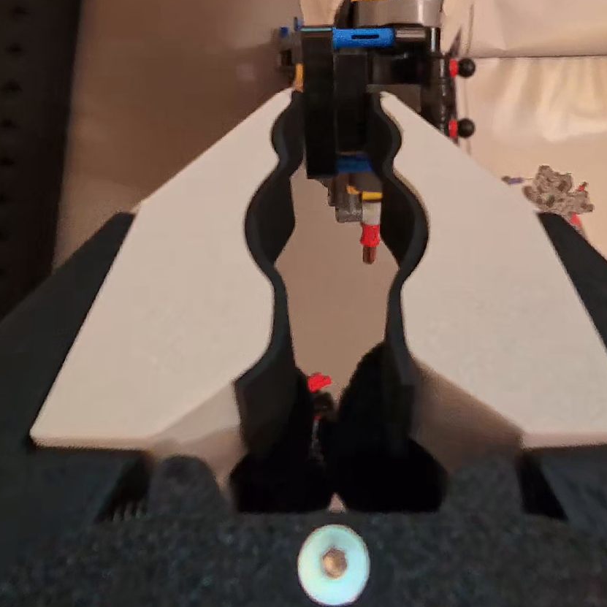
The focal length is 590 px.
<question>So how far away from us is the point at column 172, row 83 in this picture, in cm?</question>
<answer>34.8 centimeters</answer>
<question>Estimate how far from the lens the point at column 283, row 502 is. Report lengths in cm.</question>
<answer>40.7 centimeters</answer>
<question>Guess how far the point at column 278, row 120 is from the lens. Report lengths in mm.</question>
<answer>114 millimeters</answer>
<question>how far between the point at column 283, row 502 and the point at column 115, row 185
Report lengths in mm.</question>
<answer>222 millimeters</answer>
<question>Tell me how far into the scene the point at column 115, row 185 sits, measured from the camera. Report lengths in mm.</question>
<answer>368 millimeters</answer>
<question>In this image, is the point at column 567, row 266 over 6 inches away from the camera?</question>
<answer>Nope</answer>
